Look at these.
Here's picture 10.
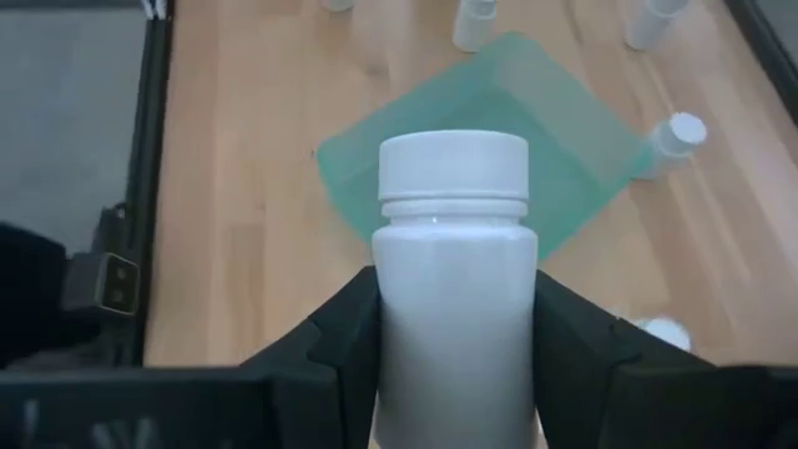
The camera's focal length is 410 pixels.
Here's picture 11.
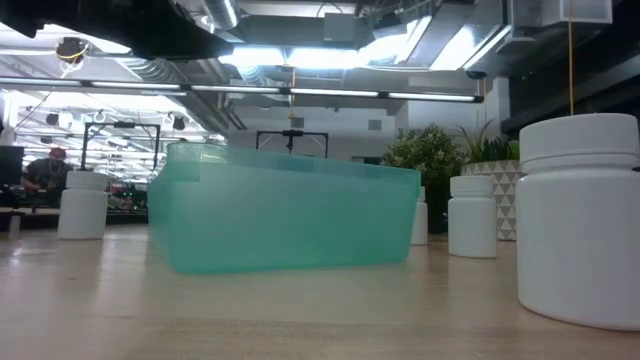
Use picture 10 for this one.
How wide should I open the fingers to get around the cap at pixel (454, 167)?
It measures about 1.4 centimetres.
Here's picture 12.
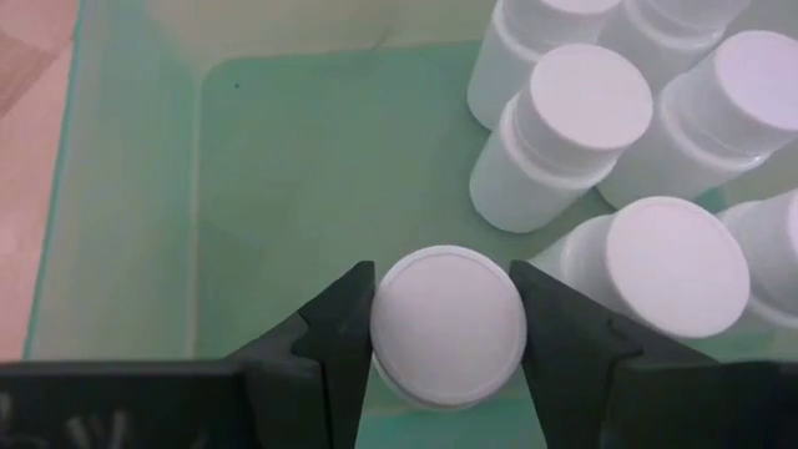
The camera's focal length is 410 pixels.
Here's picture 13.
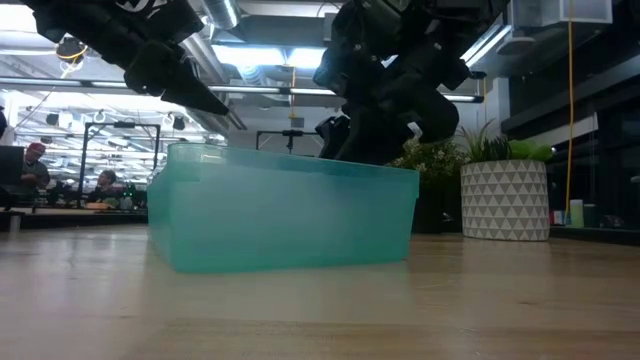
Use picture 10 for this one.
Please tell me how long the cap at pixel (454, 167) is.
3.3 centimetres or so.
